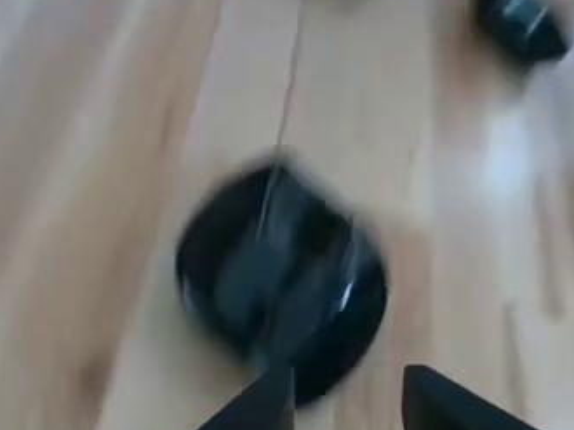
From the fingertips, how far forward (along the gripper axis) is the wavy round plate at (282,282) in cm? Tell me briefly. Roughly 9.7 centimetres ahead of the tips.
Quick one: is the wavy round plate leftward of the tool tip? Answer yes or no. yes
